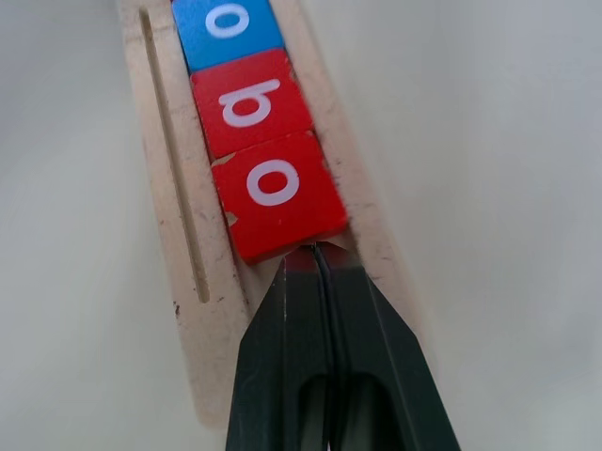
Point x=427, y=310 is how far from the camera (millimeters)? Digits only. 100
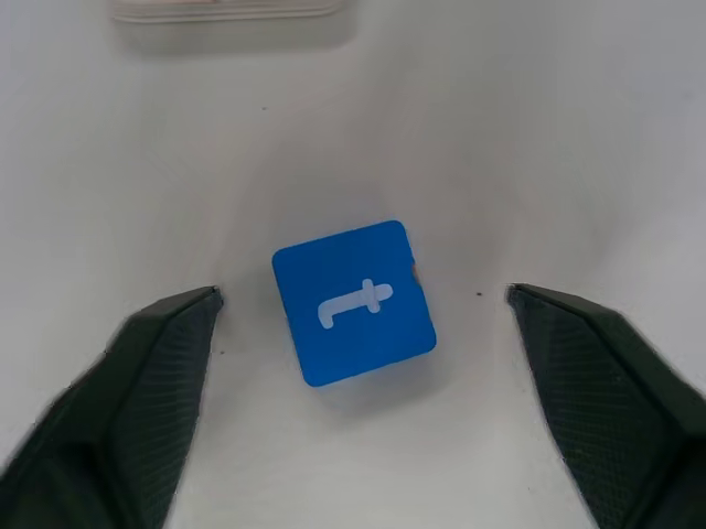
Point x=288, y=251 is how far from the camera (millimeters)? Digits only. 95
